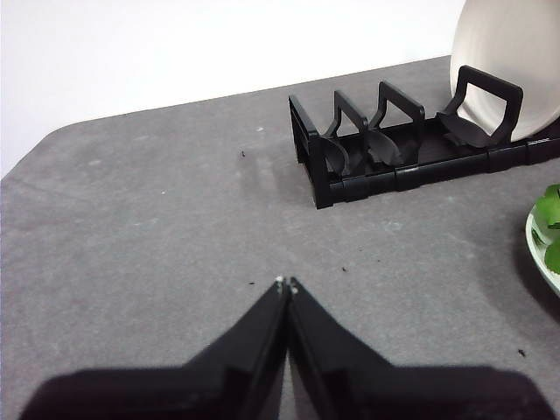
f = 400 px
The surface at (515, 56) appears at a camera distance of 42.5 cm.
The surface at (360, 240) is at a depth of 34.4 cm.
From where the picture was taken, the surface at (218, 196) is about 44.2 cm away.
